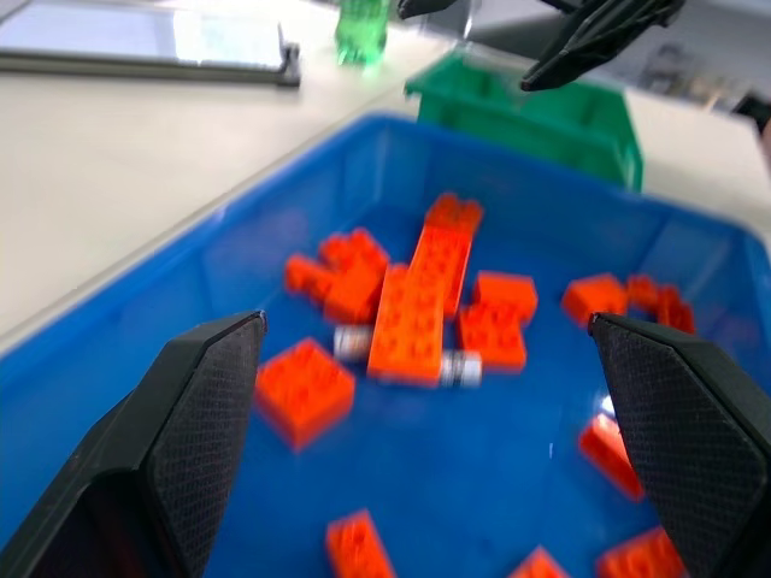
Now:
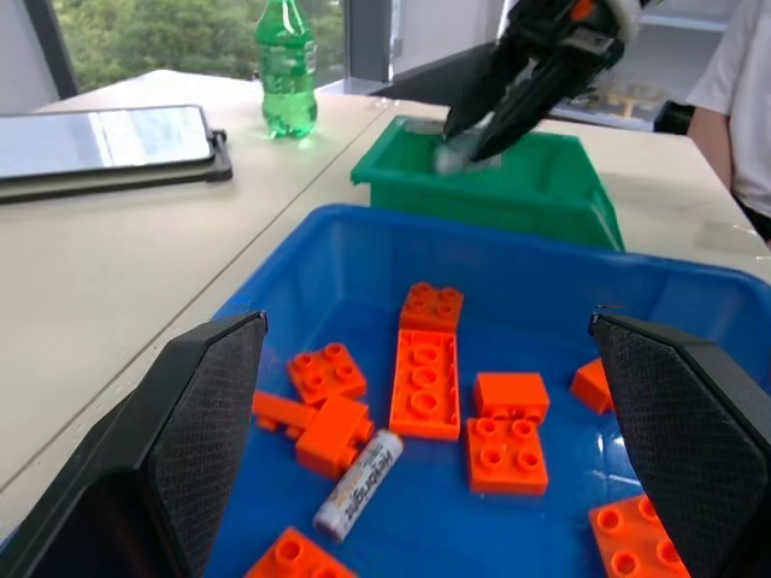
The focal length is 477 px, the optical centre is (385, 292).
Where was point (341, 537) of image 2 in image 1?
[346, 360]
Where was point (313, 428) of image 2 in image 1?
[339, 285]
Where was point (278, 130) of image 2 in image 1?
[348, 52]
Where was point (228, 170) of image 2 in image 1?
[296, 80]
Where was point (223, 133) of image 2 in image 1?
[297, 47]
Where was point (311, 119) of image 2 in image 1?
[379, 50]
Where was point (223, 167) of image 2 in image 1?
[292, 77]
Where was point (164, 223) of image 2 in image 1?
[233, 117]
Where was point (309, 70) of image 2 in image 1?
[385, 2]
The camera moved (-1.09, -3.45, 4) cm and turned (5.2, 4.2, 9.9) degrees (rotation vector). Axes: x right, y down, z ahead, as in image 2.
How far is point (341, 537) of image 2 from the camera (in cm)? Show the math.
Match in image 1: (346, 360)
Lens distortion: small
Corrected for the turn = (346, 360) rotated by (-5.2, -4.2, -9.9) degrees = (326, 414)
Parallax in y = 414 - 537 = -123 px
Pixels from centre = 414 - 292 = 122 px
Depth = (focal length * move down - pixels from centre * move ahead) / parallax = (477 * (-3.45) - 122 * 4) / (-123) = (-1645.65 - 488) / (-123) = -2133.65 / (-123) = 17.3 cm
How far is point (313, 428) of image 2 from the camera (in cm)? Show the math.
Match in image 1: (339, 285)
Lens distortion: small
Corrected for the turn = (339, 285) rotated by (-5.2, -4.2, -9.9) degrees = (307, 339)
Parallax in y = 339 - 428 = -89 px
Pixels from centre = 339 - 292 = 47 px
Depth = (focal length * move down - pixels from centre * move ahead) / parallax = (477 * (-3.45) - 47 * 4) / (-89) = (-1645.65 - 188) / (-89) = -1833.65 / (-89) = 20.6 cm
